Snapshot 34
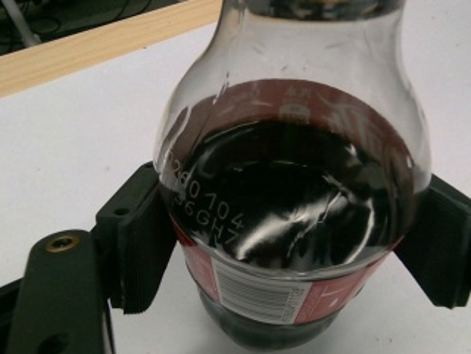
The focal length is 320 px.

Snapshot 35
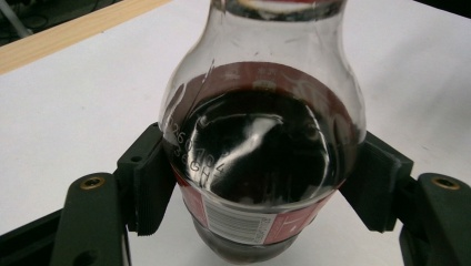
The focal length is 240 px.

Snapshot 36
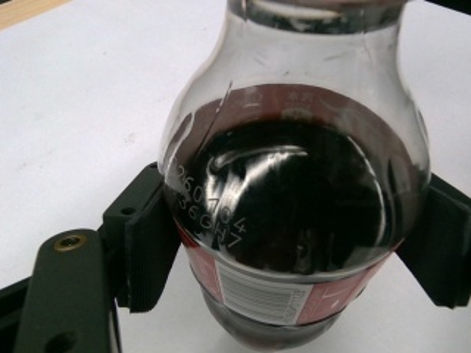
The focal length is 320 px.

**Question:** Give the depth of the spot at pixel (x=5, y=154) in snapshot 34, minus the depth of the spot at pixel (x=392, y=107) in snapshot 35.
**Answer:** -4.0 cm

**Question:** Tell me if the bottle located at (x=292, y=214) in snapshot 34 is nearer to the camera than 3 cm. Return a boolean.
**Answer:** false

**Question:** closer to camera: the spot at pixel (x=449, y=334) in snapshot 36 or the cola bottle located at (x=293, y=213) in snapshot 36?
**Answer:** the cola bottle located at (x=293, y=213) in snapshot 36

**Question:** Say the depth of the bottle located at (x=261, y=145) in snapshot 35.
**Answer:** 6.8 cm

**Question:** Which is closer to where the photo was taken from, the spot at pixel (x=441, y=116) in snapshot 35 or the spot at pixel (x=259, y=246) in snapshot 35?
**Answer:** the spot at pixel (x=259, y=246) in snapshot 35

